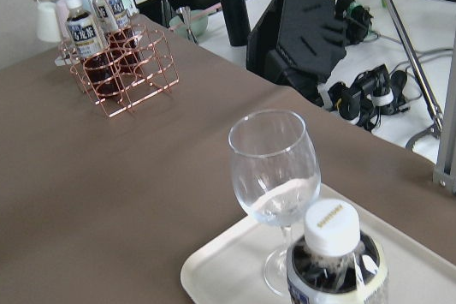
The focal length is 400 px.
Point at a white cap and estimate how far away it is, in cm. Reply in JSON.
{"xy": [331, 225], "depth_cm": 26.2}
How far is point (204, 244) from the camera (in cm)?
53.7
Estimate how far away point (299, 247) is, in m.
0.283
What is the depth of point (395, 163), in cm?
59.3
